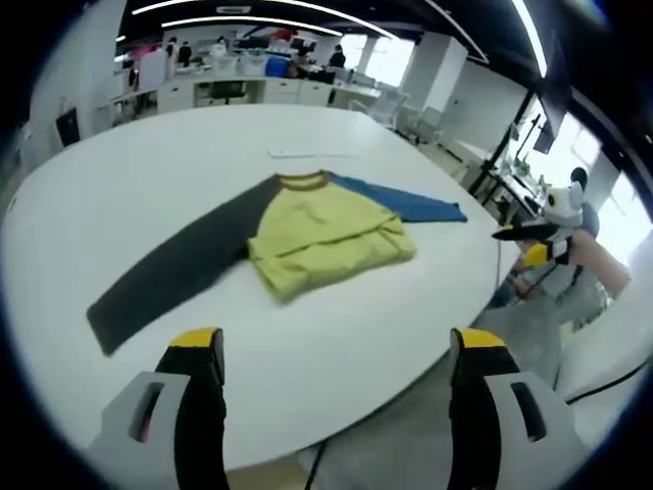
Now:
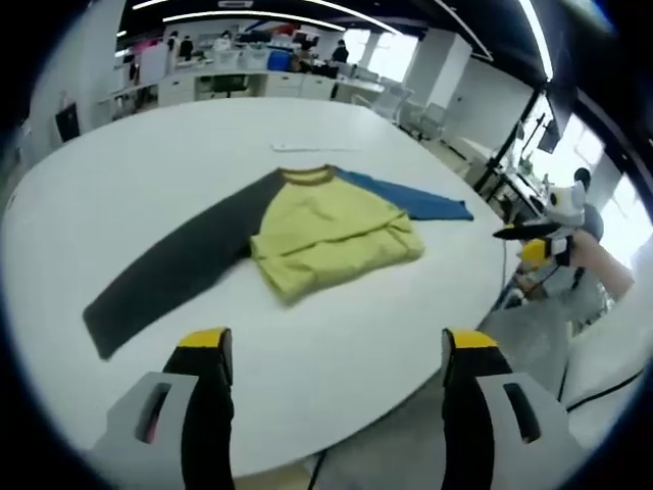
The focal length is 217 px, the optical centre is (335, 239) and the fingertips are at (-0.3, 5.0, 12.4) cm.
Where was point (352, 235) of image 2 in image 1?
[345, 237]
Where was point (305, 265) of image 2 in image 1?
[299, 266]
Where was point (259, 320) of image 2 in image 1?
[256, 318]
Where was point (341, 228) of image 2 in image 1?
[334, 230]
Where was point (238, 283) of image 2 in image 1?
[236, 283]
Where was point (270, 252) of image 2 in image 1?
[266, 253]
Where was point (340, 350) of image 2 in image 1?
[333, 346]
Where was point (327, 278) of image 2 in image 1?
[320, 277]
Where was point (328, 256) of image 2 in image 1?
[321, 257]
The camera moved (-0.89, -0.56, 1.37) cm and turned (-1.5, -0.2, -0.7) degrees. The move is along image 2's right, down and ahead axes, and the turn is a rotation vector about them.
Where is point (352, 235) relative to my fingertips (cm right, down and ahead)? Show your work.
Match in image 1: (345, 237)
Lens distortion: small
Without the rotation = (345, 237) rotated by (1.5, 0.2, 0.7) degrees = (346, 231)
Disparity in x = 346 - 352 = -6 px, too small to triangulate
Estimated depth ≈ 35.6 cm
Right of the camera = (x - centre x) · depth / focal length = (352 - 335) · 35.6 / 217 = 2.8 cm
Down from the camera = (y - centre y) · depth / focal length = (235 - 239) · 35.6 / 217 = -0.7 cm
Offset = (right, down, depth) - fingertips = (2.8, -0.7, 35.6) - (-0.3, 5.0, 12.4) = (3.1, -5.7, 23.2) cm
Between the fingers? no
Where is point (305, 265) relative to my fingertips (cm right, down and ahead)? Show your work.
Match in image 1: (299, 266)
Lens distortion: small
Without the rotation = (299, 266) rotated by (1.5, 0.2, 0.7) degrees = (300, 260)
Disparity in x = 300 - 305 = -5 px, too small to triangulate
Estimated depth ≈ 27.4 cm
Right of the camera = (x - centre x) · depth / focal length = (305 - 335) · 27.4 / 217 = -3.8 cm
Down from the camera = (y - centre y) · depth / focal length = (265 - 239) · 27.4 / 217 = 3.3 cm
Offset = (right, down, depth) - fingertips = (-3.8, 3.3, 27.4) - (-0.3, 5.0, 12.4) = (-3.5, -1.7, 15.0) cm
Between the fingers? no
